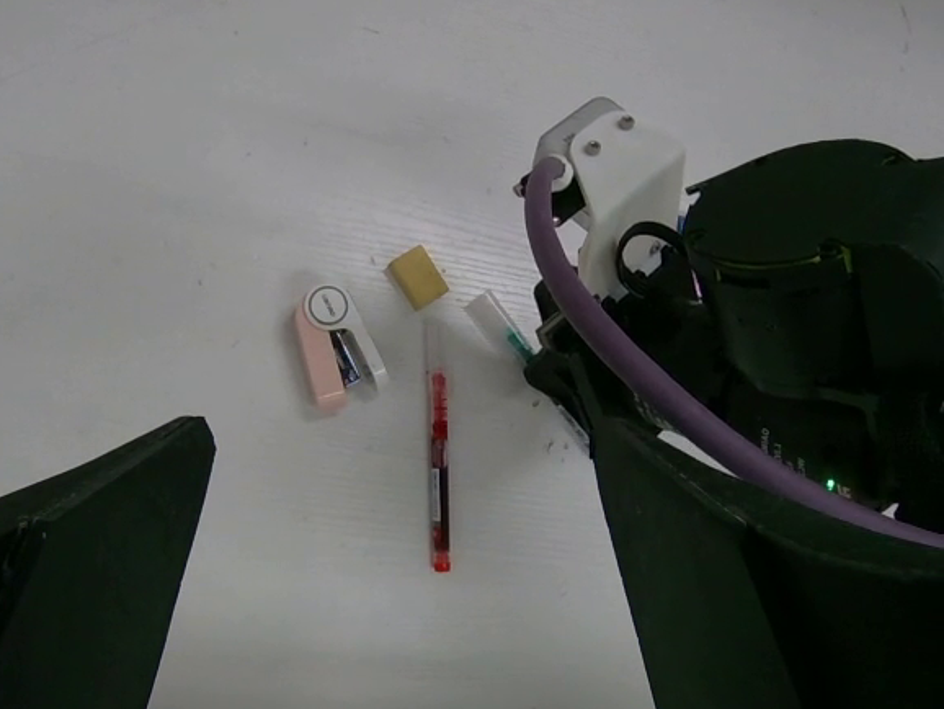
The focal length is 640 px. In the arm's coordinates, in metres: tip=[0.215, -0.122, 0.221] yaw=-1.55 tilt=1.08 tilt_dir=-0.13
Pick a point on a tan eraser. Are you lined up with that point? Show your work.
Tan eraser: pixel (412, 270)
Where the gripper would land if lowered straight down: (311, 455)
Offset right in the image ~ 0.053 m
Offset up in the image ~ 0.106 m
Image right, in the arm's axes = (cos(yaw), sin(yaw)) = (cos(-1.55), sin(-1.55)) = (0.021, -1.000)
Image up, in the arm's axes = (-sin(yaw), cos(yaw)) = (1.000, 0.021)
Move = offset right * image right + offset up * image up = 0.053 * (0.021, -1.000) + 0.106 * (1.000, 0.021) = (0.107, -0.051) m
New position = tip + move = (0.215, -0.122) + (0.107, -0.051) = (0.322, -0.173) m
Distance to move = sqrt(0.107**2 + (-0.051)**2) = 0.119 m
Lined up (within 0.02 m)? 0.119 >= 0.02, so no
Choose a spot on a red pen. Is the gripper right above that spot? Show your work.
Red pen: pixel (433, 343)
Where the gripper would land if lowered straight down: (311, 455)
Offset right in the image ~ 0.069 m
Offset up in the image ~ 0.066 m
Image right, in the arm's axes = (cos(yaw), sin(yaw)) = (cos(-1.55), sin(-1.55)) = (0.021, -1.000)
Image up, in the arm's axes = (-sin(yaw), cos(yaw)) = (1.000, 0.021)
Move = offset right * image right + offset up * image up = 0.069 * (0.021, -1.000) + 0.066 * (1.000, 0.021) = (0.067, -0.068) m
New position = tip + move = (0.215, -0.122) + (0.067, -0.068) = (0.282, -0.190) m
Distance to move = sqrt(0.067**2 + (-0.068)**2) = 0.095 m
Lined up (within 0.02 m)? 0.095 >= 0.02, so no
